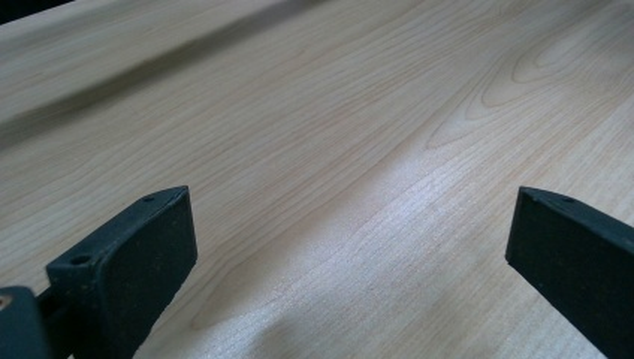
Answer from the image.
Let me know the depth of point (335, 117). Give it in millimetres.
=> 182 millimetres
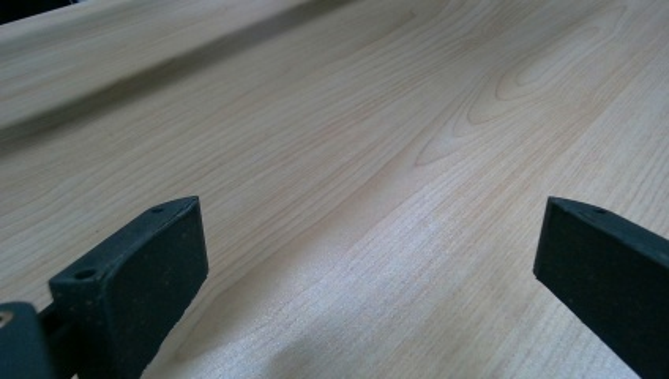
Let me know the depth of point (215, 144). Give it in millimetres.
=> 191 millimetres
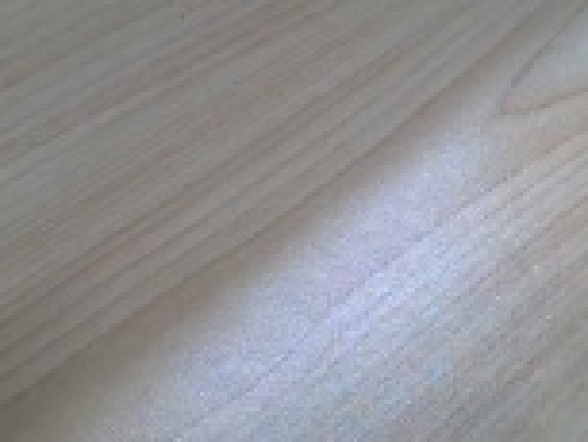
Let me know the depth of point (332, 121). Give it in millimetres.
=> 162 millimetres
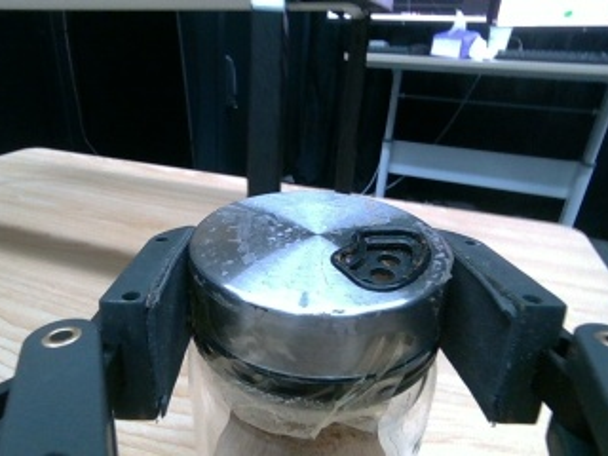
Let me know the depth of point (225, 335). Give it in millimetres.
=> 65 millimetres
